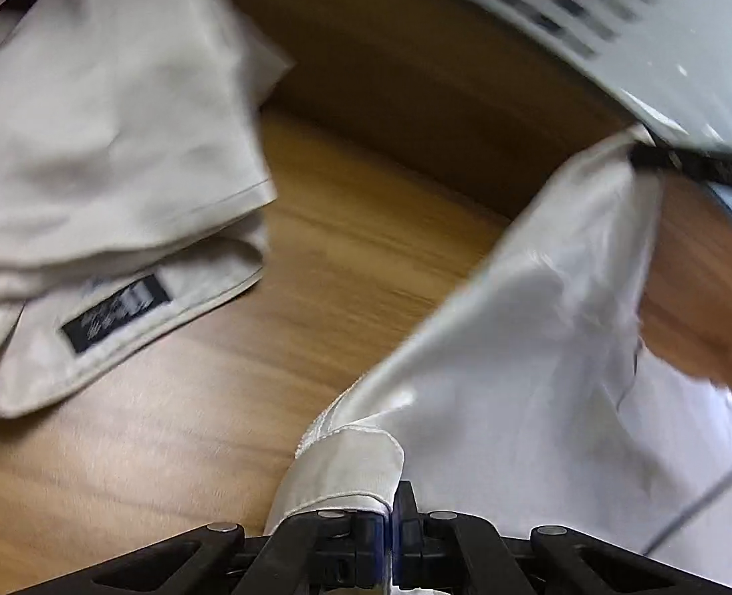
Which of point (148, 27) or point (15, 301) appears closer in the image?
point (15, 301)

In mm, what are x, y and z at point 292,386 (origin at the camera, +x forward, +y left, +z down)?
(230, 35, 41)

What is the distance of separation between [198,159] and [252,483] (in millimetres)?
150

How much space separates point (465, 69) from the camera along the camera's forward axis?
0.298 meters

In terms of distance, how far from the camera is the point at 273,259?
0.261 m

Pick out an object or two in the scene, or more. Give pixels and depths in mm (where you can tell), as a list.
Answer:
- wooden table [124, 439]: 181 mm
- white shirt [525, 333]

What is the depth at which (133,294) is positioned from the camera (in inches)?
8.21

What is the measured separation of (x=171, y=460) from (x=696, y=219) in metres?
0.427

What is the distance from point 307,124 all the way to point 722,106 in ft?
1.055

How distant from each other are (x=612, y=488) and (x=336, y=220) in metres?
0.248

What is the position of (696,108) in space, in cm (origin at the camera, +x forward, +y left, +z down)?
(30.9, -25.1, -15.7)

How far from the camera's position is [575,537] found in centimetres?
8.2

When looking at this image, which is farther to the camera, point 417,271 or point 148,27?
point 417,271

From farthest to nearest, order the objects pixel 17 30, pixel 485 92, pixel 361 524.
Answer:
pixel 485 92
pixel 17 30
pixel 361 524

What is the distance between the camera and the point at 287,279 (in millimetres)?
260

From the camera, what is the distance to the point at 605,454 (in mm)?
295

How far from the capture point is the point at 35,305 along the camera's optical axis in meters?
0.185

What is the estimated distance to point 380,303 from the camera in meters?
0.281
